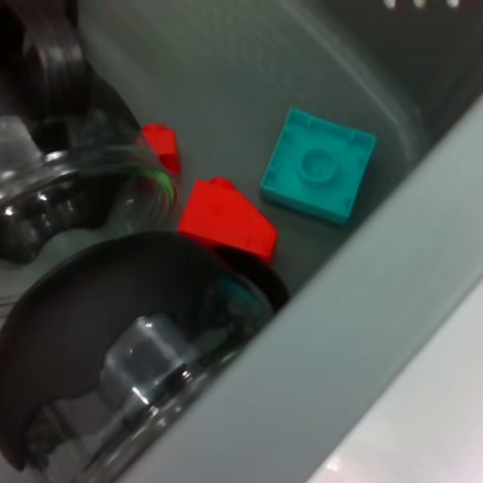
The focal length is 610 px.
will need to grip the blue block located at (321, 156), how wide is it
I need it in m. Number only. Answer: 0.032
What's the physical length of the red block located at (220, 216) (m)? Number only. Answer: 0.030
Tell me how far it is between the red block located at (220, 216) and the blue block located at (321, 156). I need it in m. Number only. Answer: 0.044
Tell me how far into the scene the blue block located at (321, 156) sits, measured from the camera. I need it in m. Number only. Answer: 0.216
